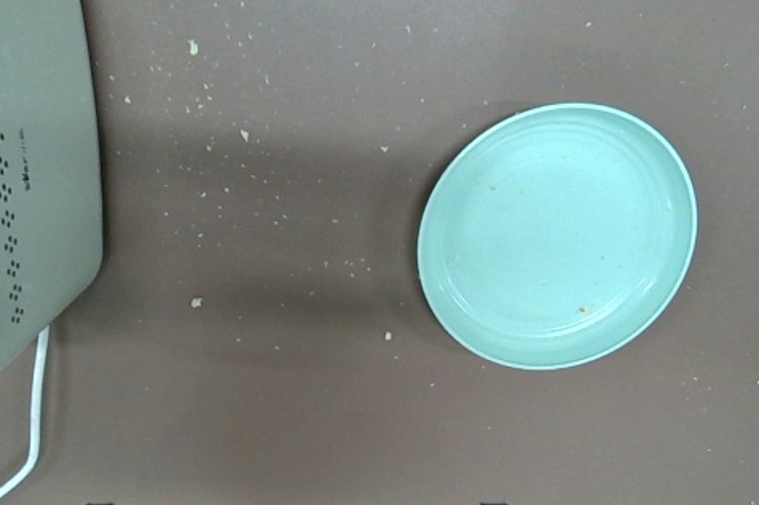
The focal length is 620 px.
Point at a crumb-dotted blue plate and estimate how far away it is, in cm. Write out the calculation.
Position in the image: (558, 233)
Opposite edges: (420, 236), (696, 236)
Apparent size = 696 - 420 = 276 px
Actual size ~ 20.2 cm
Distance = focal length * actual size / apparent size = 620 * 20.2 / 276 = 45.4 cm
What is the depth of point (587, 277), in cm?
47.1
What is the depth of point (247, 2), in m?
0.403
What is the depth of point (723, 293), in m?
0.481
